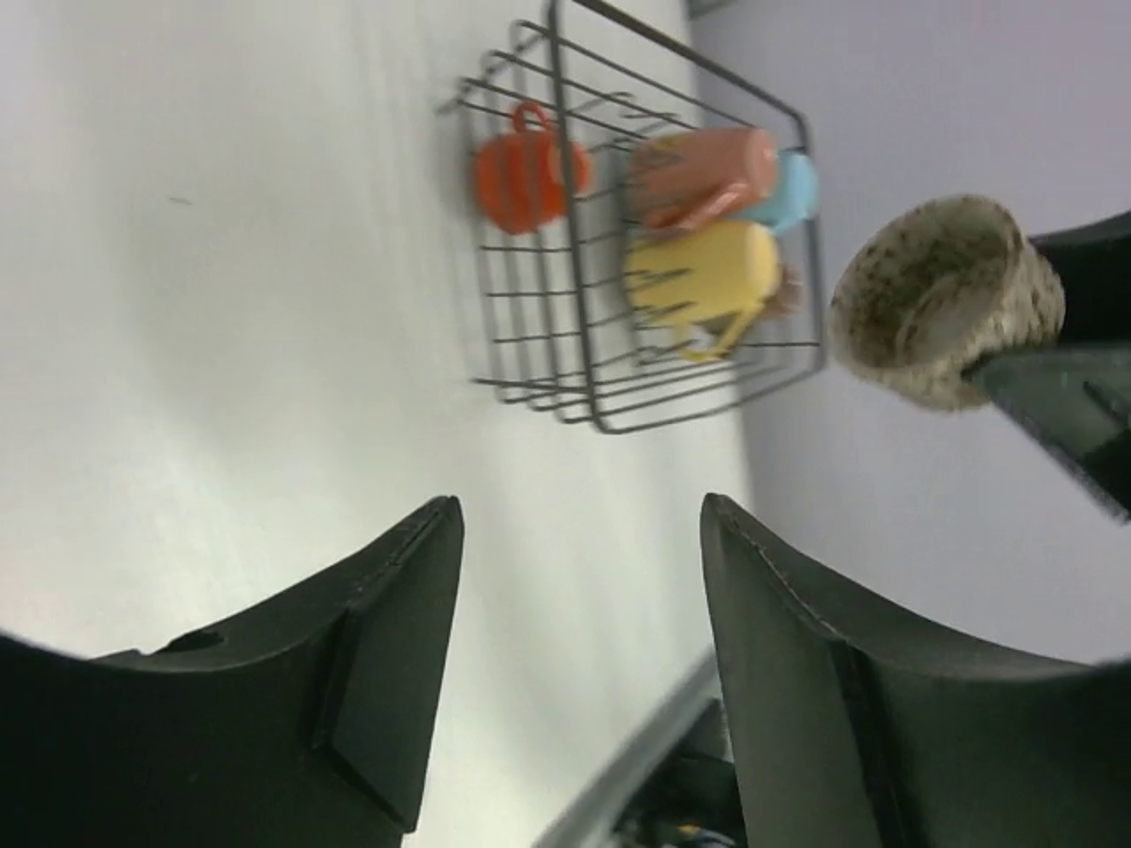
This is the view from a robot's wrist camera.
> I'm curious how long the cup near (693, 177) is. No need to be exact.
Maybe 12 centimeters.
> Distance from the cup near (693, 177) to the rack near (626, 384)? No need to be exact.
My estimate is 18 centimeters.
